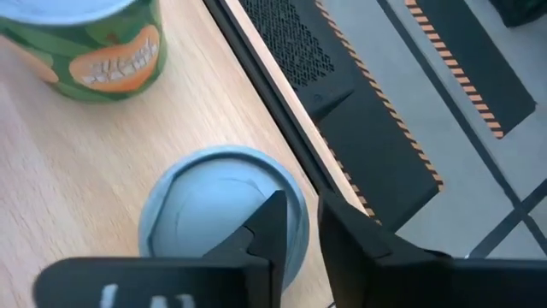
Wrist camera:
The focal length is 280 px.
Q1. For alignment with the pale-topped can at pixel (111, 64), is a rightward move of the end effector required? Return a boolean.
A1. False

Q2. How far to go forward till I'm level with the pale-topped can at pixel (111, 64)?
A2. 2.3cm.

